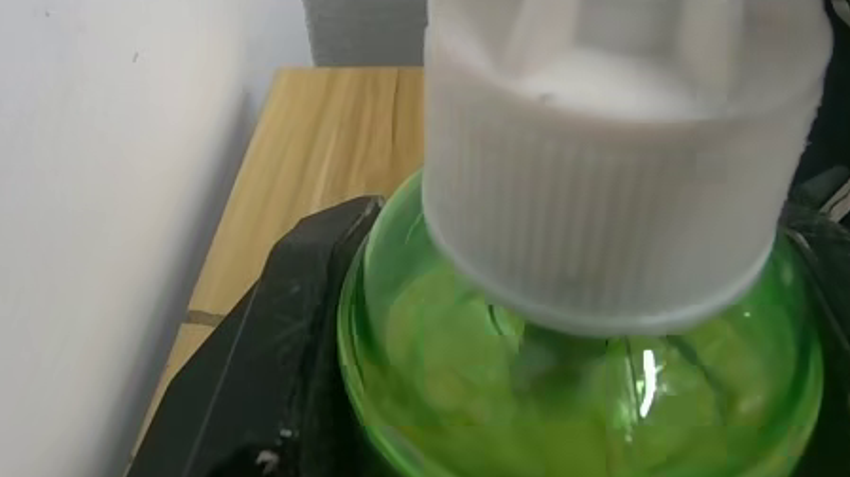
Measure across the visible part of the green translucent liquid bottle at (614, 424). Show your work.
Actual size ≈ 3.9 cm
Opposite edges: (345, 377), (798, 456)
Size in pixels = √((798 - 345)² + (456 - 377)²) = 460 px
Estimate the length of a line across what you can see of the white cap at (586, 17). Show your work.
Actual size ≈ 3.2 cm
Opposite edges: (430, 17), (822, 17)
Size in pixels = 822 - 430 = 392 px
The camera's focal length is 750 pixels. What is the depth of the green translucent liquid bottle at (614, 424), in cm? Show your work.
Depth = focal length · actual size / size in pixels = 750 · 3.9 / 460 = 6.4 cm
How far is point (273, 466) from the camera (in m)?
0.06
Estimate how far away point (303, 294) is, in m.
0.07
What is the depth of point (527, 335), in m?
0.06
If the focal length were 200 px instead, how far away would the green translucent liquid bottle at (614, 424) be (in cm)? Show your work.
Depth = focal length · actual size / size in pixels = 200 · 3.9 / 460 = 1.7 cm
